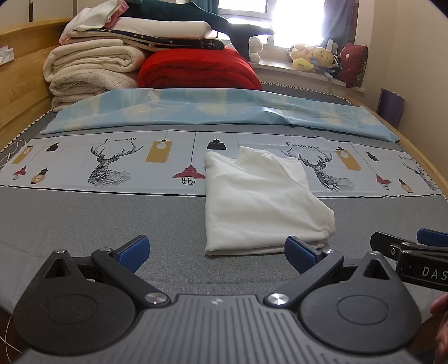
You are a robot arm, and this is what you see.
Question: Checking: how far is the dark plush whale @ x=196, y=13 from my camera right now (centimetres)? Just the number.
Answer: 80.1

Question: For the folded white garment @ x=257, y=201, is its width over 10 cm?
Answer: Yep

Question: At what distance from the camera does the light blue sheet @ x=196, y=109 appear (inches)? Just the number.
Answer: 30.6

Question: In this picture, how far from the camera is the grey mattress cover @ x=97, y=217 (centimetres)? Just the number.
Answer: 38.3

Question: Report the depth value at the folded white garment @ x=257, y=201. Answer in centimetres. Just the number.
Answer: 38.4

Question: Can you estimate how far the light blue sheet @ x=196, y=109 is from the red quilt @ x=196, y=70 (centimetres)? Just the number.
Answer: 20.3

